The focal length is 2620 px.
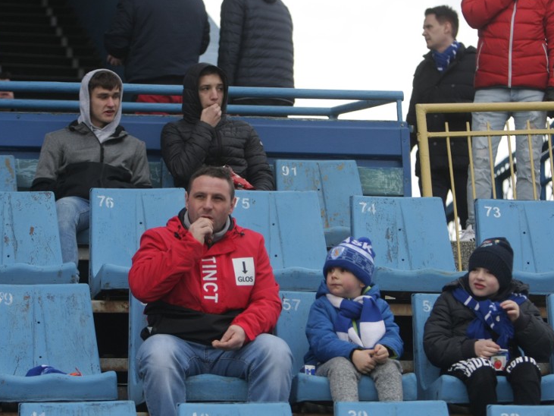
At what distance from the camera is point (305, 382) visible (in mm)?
9875

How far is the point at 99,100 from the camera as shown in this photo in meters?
13.3

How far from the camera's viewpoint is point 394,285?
1165 centimetres

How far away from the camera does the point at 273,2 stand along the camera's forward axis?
16.0 meters

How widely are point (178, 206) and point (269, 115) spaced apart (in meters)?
4.04

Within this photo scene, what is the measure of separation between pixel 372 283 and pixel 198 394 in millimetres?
1598

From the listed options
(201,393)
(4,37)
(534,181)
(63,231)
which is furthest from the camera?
(4,37)

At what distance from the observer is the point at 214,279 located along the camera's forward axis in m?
10.0

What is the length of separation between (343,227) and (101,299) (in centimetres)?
238

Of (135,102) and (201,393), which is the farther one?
(135,102)

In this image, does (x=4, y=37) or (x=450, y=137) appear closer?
(x=450, y=137)

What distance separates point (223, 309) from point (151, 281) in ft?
1.58

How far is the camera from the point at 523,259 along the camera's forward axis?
494 inches

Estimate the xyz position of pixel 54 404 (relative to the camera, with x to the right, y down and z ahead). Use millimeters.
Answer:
(-707, 624, 8316)

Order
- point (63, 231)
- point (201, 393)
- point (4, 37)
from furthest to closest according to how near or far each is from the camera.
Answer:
point (4, 37) → point (63, 231) → point (201, 393)

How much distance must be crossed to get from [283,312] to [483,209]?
1.98 metres

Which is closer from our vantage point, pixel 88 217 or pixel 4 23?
pixel 88 217

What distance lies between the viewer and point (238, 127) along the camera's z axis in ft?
45.4

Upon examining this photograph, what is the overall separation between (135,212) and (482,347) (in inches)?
90.9

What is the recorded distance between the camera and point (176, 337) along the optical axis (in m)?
9.76

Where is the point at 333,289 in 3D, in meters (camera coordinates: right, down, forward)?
(0.22, 0.32, 10.42)

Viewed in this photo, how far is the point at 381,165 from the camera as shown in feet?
50.6

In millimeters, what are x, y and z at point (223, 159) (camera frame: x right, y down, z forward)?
(-275, -254, 13587)
